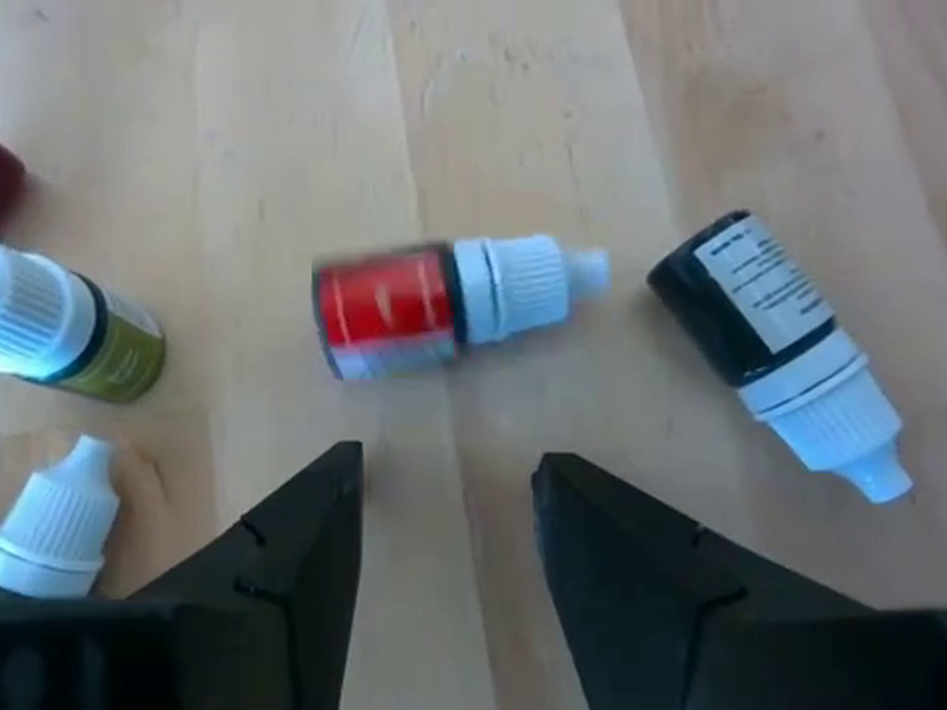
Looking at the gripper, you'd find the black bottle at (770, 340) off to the right in this shot.
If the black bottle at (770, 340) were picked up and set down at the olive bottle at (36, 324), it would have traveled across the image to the left.
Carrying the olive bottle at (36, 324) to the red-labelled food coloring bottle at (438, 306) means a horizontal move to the right in the frame.
